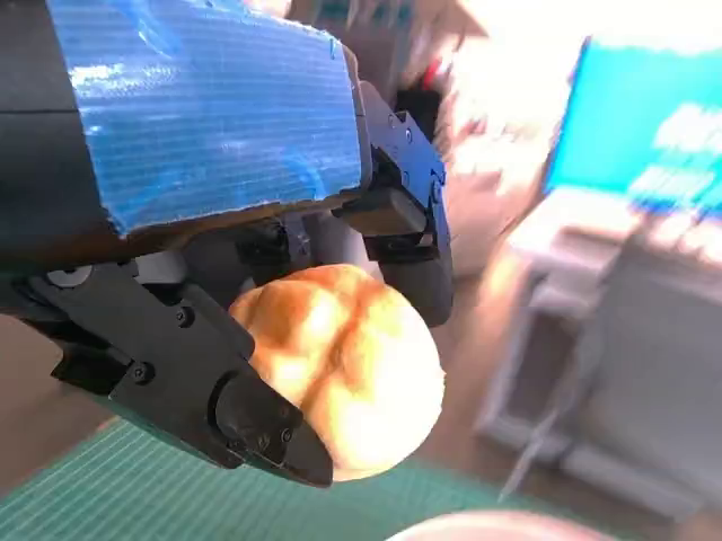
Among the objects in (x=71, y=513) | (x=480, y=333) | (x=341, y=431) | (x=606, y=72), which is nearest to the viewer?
(x=341, y=431)

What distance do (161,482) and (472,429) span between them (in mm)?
1352

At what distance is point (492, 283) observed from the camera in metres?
3.04

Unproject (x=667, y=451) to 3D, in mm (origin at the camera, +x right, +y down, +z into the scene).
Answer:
(566, 328, 805)

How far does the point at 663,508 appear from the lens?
1.29 m

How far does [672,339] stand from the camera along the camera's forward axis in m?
0.75

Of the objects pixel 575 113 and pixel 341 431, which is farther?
pixel 575 113

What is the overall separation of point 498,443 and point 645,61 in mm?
1155

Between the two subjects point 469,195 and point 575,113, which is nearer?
point 575,113

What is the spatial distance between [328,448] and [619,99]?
40.88 inches

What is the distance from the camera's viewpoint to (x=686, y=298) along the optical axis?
727 millimetres

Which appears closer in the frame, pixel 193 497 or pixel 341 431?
pixel 341 431

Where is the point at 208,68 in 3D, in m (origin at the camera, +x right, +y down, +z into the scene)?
(-0.021, -0.028, 0.060)

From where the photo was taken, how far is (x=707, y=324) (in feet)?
2.36

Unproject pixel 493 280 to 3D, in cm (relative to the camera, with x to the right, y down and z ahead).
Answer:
(90.1, 4.5, 297.3)

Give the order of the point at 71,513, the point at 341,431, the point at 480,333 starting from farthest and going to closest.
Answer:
the point at 480,333 → the point at 71,513 → the point at 341,431

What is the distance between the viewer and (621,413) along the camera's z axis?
0.84 meters

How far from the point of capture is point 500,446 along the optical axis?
144.5 cm

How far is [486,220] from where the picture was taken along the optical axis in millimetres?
2788

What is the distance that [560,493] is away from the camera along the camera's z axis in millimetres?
1321

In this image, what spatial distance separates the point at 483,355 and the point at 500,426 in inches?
26.06

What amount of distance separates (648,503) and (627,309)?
2.951 ft

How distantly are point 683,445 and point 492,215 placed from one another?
212.1cm
